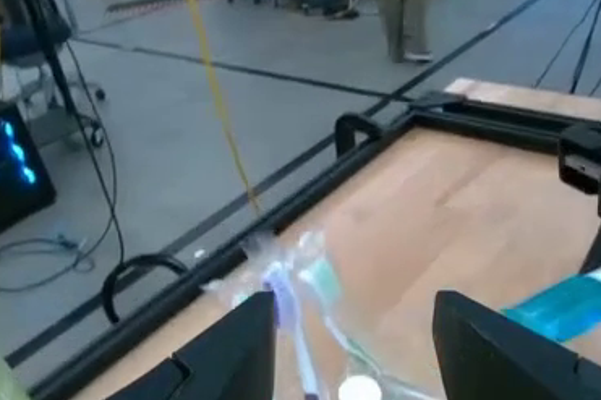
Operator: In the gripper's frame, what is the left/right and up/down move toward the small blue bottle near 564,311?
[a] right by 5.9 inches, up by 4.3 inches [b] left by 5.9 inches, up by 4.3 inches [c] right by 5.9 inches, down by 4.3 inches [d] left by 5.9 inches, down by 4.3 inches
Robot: c
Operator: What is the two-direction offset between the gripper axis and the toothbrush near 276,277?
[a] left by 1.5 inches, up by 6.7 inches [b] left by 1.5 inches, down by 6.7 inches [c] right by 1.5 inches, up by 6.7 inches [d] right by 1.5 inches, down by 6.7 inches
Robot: b
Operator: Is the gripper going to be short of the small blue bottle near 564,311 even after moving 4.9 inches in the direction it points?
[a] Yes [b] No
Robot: a
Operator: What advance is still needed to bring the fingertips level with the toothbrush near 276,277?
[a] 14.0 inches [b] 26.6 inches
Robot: a
